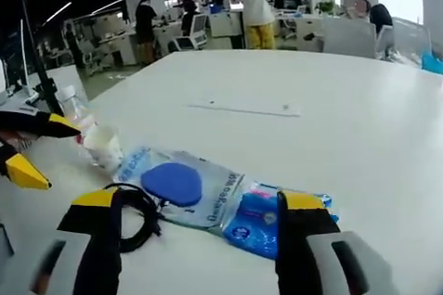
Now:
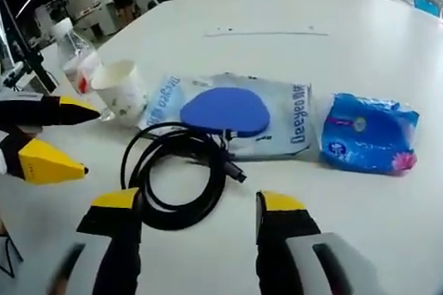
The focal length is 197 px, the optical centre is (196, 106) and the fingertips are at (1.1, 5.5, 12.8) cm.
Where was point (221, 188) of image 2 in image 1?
[147, 236]
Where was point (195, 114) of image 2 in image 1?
[151, 180]
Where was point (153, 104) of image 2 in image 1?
[126, 165]
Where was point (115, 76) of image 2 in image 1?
[101, 139]
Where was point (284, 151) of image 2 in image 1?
[199, 224]
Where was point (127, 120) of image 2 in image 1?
[105, 171]
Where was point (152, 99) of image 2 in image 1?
[126, 161]
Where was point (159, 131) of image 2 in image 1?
[123, 187]
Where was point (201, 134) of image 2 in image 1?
[147, 196]
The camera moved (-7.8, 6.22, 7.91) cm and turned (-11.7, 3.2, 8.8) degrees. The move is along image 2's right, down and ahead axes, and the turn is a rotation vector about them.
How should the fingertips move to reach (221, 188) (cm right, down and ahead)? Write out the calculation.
In image 1: (147, 236)
Lens distortion: too large to triangulate
Depth by eye ≈ 16.6 cm
Right of the camera ≈ 2.3 cm
Down from the camera ≈ 7.4 cm
From the fingertips = (right, down, depth) - fingertips = (2.3, 7.4, 16.6) - (1.1, 5.5, 12.8) = (1.2, 1.9, 3.8) cm
Between the fingers? no
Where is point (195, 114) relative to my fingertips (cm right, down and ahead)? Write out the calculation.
In image 1: (151, 180)
Lens distortion: too large to triangulate
Depth by eye ≈ 24.7 cm
Right of the camera = (x - centre x) × depth / focal length = (195 - 196) × 24.7 / 197 = -0.1 cm
Down from the camera = (y - centre y) × depth / focal length = (114 - 106) × 24.7 / 197 = 1.0 cm
From the fingertips = (right, down, depth) - fingertips = (-0.1, 1.0, 24.7) - (1.1, 5.5, 12.8) = (-1.2, -4.5, 11.9) cm
Between the fingers? no
